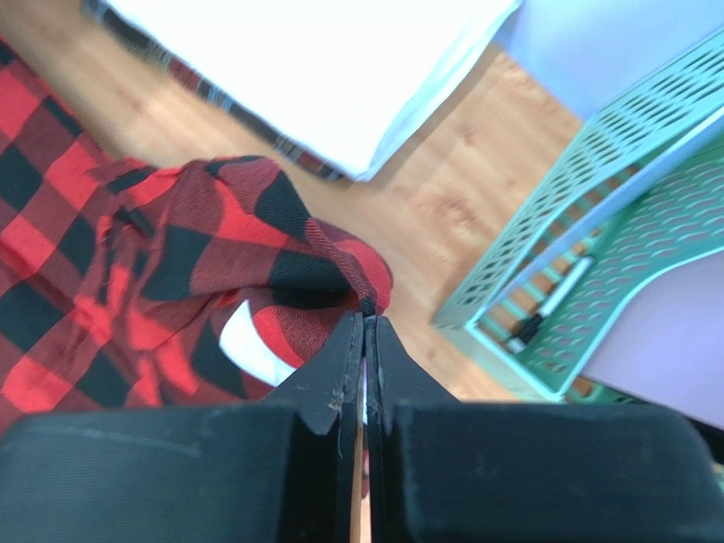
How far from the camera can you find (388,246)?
41.9 cm

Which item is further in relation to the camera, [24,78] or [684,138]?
[24,78]

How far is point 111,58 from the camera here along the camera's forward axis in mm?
403

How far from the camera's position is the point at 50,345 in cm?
36.9

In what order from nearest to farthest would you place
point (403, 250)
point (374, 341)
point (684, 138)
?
1. point (374, 341)
2. point (684, 138)
3. point (403, 250)

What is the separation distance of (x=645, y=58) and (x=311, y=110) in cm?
26.8

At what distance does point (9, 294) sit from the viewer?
14.39 inches

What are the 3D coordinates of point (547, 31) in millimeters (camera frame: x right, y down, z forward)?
(161, -209, 417)

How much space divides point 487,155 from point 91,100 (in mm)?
340

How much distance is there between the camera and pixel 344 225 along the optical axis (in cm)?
41.7

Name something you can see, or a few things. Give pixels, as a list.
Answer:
- collar (265, 261)

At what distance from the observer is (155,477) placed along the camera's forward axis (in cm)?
3.2

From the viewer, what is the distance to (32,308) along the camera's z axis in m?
0.367

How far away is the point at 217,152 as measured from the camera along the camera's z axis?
1.338 feet

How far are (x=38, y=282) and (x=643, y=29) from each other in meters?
0.503

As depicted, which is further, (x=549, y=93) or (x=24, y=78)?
(x=549, y=93)

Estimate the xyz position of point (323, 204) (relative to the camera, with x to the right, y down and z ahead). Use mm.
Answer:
(-32, -57, 416)

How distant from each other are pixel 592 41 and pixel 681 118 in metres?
0.150
